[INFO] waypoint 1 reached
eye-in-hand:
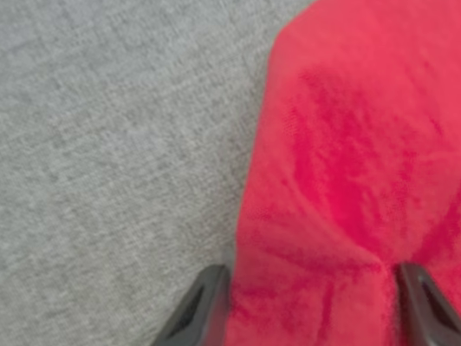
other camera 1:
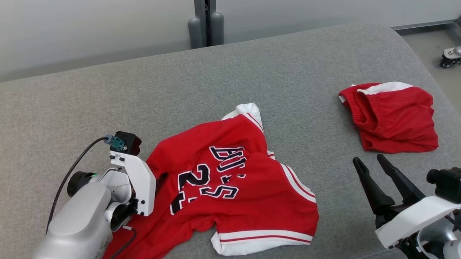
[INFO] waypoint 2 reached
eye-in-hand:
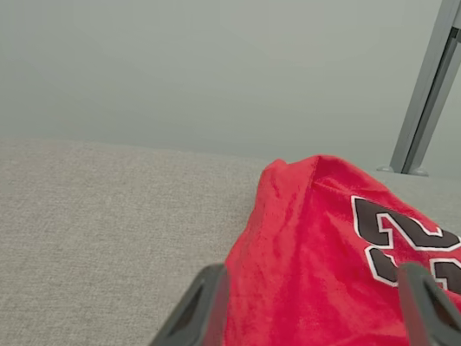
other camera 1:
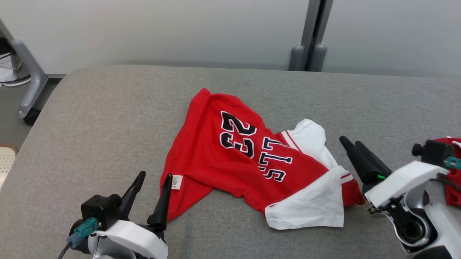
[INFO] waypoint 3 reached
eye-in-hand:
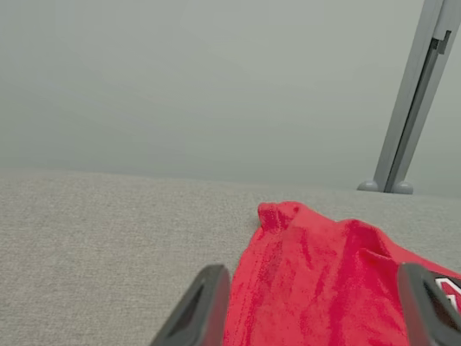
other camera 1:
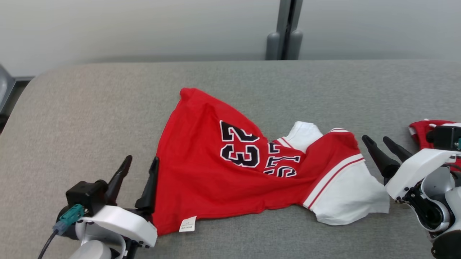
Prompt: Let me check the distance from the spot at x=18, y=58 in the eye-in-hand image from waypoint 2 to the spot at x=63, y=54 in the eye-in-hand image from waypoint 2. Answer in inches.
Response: 2.5

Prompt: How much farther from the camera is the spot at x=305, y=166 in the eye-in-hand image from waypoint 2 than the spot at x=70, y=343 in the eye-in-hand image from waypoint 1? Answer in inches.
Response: 9.0

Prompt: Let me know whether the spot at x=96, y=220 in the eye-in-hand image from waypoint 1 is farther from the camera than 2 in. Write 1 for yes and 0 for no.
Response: 1

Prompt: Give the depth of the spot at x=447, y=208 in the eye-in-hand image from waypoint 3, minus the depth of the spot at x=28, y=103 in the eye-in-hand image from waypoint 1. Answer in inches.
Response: 12.4

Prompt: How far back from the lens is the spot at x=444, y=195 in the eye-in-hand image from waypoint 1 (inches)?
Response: 3.5

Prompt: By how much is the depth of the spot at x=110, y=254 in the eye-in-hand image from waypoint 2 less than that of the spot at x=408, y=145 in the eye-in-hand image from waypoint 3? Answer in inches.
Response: 16.1

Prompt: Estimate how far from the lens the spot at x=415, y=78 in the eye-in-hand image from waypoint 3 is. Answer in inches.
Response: 25.7

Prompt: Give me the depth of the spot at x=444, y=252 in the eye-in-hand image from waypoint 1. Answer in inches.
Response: 3.4

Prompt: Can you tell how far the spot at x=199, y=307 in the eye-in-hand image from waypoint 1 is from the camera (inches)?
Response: 3.4

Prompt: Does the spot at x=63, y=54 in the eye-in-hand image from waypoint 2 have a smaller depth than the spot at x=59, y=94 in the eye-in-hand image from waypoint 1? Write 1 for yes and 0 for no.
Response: 0

